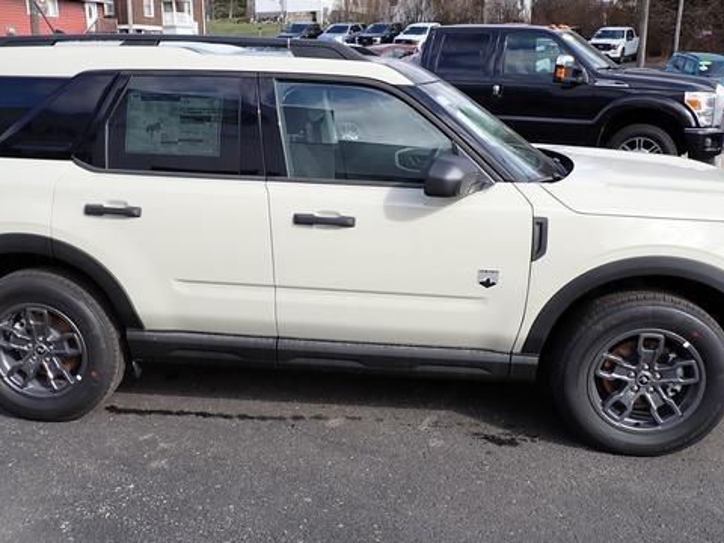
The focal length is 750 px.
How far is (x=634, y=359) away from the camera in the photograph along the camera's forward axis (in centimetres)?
344

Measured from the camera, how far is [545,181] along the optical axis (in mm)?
3474

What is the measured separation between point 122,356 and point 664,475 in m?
2.62

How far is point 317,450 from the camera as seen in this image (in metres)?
3.56

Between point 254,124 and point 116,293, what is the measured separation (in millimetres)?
1053

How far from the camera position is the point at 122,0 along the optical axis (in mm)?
59404

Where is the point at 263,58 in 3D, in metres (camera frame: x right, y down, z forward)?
(-0.47, -1.02, 3.56)

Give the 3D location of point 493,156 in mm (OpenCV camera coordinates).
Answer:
(607, -531, 3439)

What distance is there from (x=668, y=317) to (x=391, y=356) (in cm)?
124

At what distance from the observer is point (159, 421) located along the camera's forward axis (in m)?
3.85

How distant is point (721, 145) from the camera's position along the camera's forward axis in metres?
8.92

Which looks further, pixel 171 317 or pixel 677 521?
pixel 171 317

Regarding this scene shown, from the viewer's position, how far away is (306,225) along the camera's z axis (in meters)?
3.40

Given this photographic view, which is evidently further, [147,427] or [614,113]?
[614,113]

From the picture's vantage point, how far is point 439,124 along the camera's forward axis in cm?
344

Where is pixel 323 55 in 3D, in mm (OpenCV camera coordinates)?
(-187, -1053, 3614)

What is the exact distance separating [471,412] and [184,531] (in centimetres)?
162

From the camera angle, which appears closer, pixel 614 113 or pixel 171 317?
pixel 171 317

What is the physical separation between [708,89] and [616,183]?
6.26 metres

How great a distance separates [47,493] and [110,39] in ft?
7.29

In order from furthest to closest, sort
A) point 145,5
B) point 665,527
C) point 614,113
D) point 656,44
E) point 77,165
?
1. point 145,5
2. point 656,44
3. point 614,113
4. point 77,165
5. point 665,527

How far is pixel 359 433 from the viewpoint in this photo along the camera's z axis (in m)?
3.71

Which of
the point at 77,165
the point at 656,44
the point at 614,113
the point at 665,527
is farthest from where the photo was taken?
the point at 656,44
